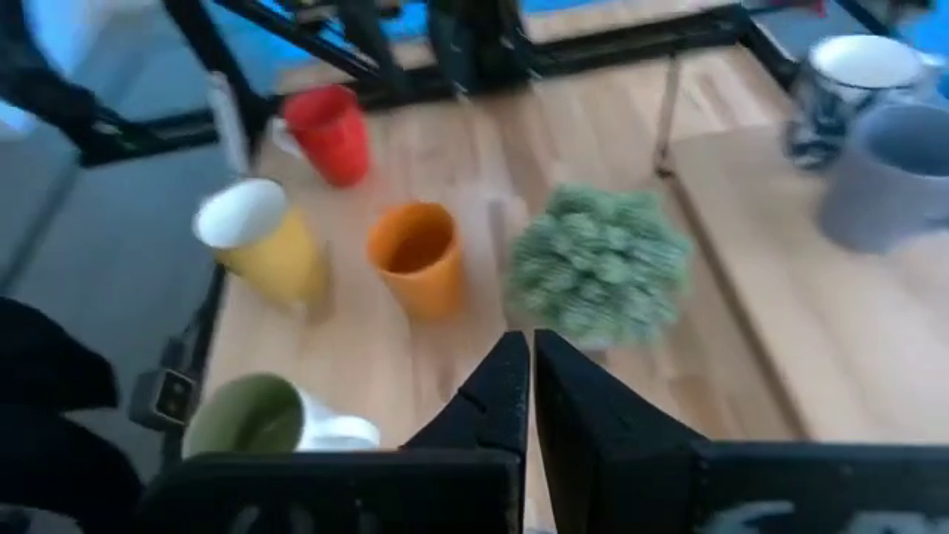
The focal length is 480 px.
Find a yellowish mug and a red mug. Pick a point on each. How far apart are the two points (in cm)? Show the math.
Yellowish mug: at (252, 227), depth ≈ 47.0 cm
Red mug: at (321, 132), depth ≈ 53.9 cm
Offset across the image ≈ 12.1 cm
Depth offset = 53.9 − 47.0 = 6.9 cm
Straight-line distance = √(offset across the image² + depth offset²) = √(12.1² + 6.9²) = 13.9 cm
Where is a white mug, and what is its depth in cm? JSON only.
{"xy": [261, 416], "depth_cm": 41.2}
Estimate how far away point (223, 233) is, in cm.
45.3
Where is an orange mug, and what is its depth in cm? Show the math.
Position in the image: (412, 246)
Edge pixels: (409, 203), (422, 318)
Size in pixels = √((422 − 409)² + (318 − 203)²) = 116 px
Physical size ≈ 11.2 cm
Depth = focal length × physical size ÷ size in pixels = 480 × 11.2 ÷ 116 = 46.3 cm
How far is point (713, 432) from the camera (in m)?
0.392
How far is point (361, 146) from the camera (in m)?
0.590
